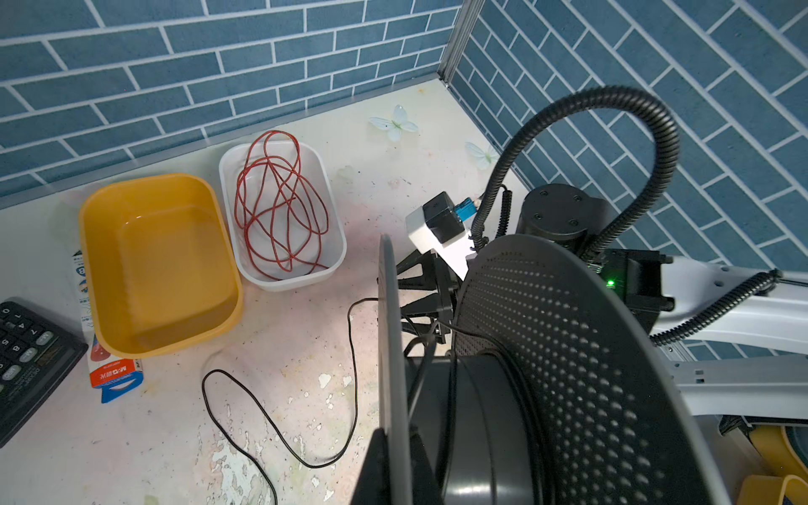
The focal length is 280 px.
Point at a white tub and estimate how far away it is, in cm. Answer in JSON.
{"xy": [337, 244], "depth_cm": 49.2}
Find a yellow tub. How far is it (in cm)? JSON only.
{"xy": [87, 244], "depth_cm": 37.1}
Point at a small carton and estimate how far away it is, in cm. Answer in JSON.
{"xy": [116, 376], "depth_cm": 37.1}
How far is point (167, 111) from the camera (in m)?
0.482
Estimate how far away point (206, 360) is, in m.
0.415
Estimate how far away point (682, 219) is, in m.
0.550
